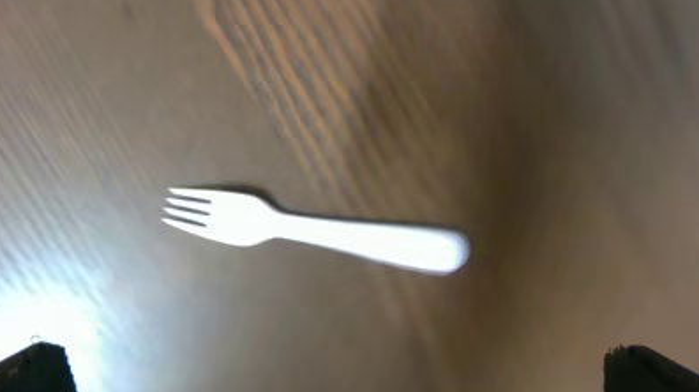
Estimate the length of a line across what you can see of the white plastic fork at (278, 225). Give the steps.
Real span ≈ 16.5 cm
Opposite edges: (165, 207), (466, 257)
Apparent span = sqrt((466 - 165)^2 + (257 - 207)^2) = 305 px
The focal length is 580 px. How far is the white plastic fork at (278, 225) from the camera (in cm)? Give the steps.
Depth = focal length * real span / apparent span = 580 * 16.5 / 305 = 31.4 cm
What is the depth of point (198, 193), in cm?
29.7
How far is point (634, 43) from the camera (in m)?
0.34
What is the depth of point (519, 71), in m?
0.33
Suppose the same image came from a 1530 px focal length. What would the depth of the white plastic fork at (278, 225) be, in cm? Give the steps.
Depth = focal length * real span / apparent span = 1530 * 16.5 / 305 = 82.8 cm
